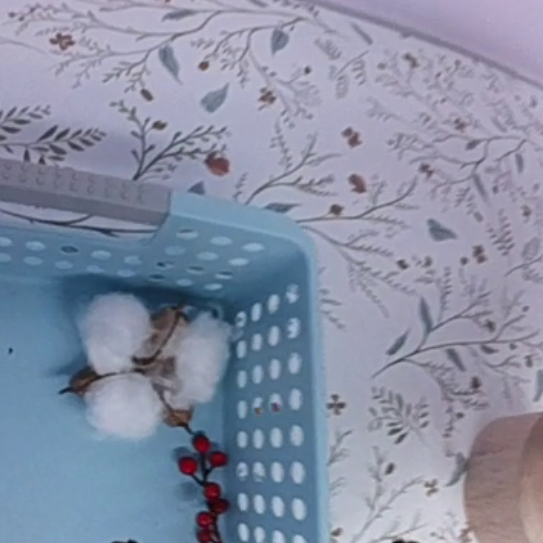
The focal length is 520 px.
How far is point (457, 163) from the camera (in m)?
0.424
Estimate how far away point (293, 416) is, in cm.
20.9
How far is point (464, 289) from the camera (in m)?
0.381
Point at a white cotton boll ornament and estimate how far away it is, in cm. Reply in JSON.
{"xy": [117, 329], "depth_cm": 22.1}
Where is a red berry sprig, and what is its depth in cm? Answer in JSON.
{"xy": [198, 467], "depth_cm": 25.0}
